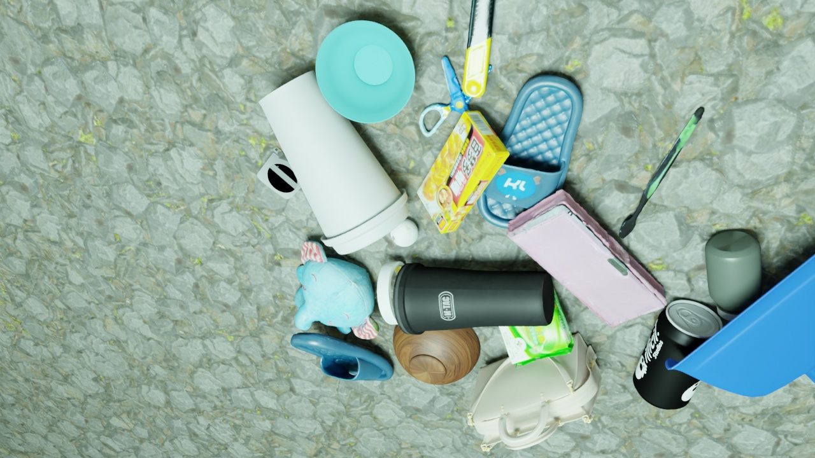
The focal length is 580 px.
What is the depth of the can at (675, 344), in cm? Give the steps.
Edges: (698, 302), (653, 406)
Physical size across the line of sight ≈ 15.6 cm
Size in the image = √((698 - 653)² + (406 - 302)²) = 113 px
Distance from the camera = focal length · physical size / size in the image = 580 · 15.6 / 113 = 80.1 cm
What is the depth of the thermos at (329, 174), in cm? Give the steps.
Edges: (299, 76), (375, 242)
Physical size across the line of sight ≈ 24.1 cm
Size in the image = √((375 - 299)² + (242 - 76)²) = 183 px
Distance from the camera = focal length · physical size / size in the image = 580 · 24.1 / 183 = 76.4 cm
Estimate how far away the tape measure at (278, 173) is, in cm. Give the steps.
Edges: (265, 161), (297, 192)
Physical size across the line of sight ≈ 6.6 cm
Size in the image = √((297 - 265)² + (192 - 161)²) = 45 px
Distance from the camera = focal length · physical size / size in the image = 580 · 6.6 / 45 = 85.1 cm
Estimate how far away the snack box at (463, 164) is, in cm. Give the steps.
Edges: (491, 127), (429, 214)
Physical size across the line of sight ≈ 13.6 cm
Size in the image = √((491 - 429)² + (214 - 127)²) = 107 px
Distance from the camera = focal length · physical size / size in the image = 580 · 13.6 / 107 = 73.7 cm
